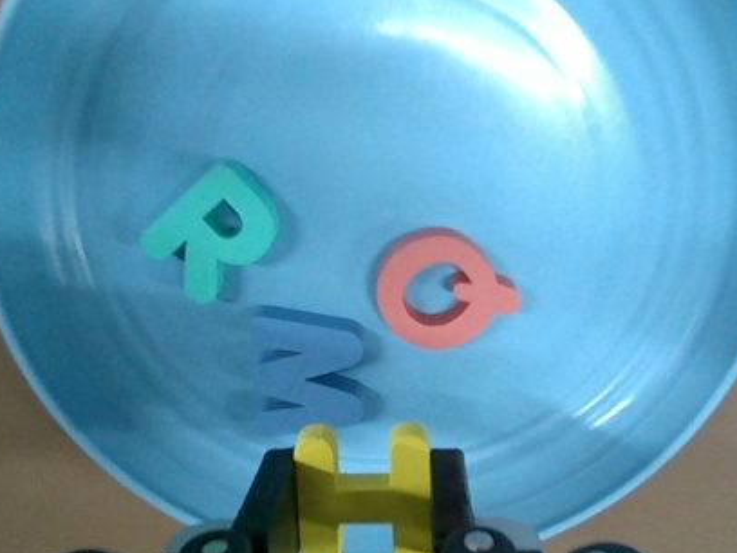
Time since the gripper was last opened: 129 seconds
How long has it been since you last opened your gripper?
129 seconds
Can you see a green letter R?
Yes, I can.
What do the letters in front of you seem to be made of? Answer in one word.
Foam
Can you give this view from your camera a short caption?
Colorful letters on a blue plate
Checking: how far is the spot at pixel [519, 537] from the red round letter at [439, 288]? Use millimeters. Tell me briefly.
Looks like 75 mm.
